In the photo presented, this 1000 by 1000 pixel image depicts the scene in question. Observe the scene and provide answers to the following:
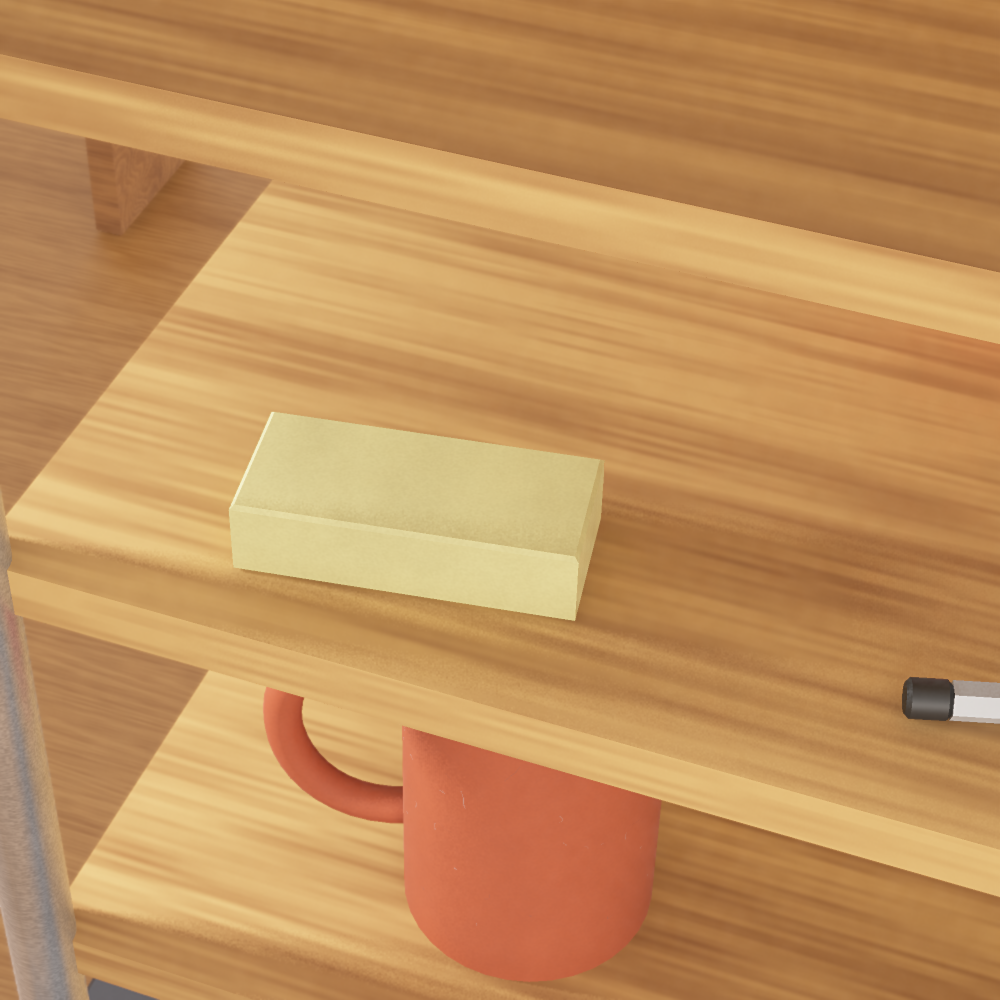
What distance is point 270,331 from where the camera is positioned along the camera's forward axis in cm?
55.0

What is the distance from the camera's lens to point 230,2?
16.04 inches

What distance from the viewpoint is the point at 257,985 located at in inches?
22.18

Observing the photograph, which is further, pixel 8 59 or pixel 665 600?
pixel 665 600

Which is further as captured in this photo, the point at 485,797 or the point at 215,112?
the point at 485,797

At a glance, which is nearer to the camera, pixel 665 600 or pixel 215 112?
pixel 215 112

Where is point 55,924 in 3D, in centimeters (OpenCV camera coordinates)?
(-11.2, 10.7, 56.2)

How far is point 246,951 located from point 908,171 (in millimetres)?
295

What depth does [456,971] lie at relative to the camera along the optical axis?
1.863 ft

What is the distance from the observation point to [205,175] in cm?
255.9

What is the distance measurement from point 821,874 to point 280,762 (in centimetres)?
14.7

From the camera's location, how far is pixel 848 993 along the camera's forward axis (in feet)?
1.854

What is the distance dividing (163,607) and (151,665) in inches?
60.10

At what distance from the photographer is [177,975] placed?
1.855ft

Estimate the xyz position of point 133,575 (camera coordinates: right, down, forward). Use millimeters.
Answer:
(-80, 16, 484)

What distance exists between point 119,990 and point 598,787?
278mm

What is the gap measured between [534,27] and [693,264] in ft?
0.207

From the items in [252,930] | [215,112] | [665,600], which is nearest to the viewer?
[215,112]

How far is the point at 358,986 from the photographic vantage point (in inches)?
22.20

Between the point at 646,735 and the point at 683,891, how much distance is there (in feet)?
0.486

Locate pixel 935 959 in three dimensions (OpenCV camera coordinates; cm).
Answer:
(11.2, 11.8, 57.4)

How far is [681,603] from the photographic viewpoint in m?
0.481

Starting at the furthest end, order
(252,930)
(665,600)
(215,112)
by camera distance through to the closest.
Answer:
(252,930)
(665,600)
(215,112)
